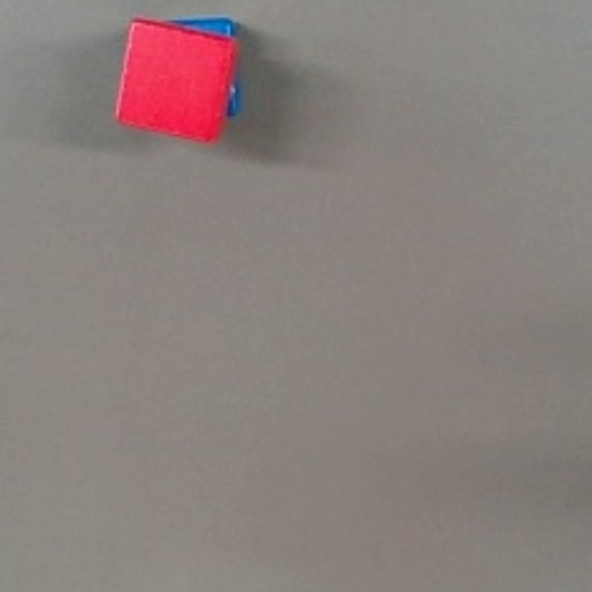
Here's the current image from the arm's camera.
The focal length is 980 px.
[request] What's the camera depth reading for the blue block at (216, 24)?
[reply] 506mm
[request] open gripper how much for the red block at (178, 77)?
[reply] 51mm
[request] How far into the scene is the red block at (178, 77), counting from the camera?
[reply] 461mm
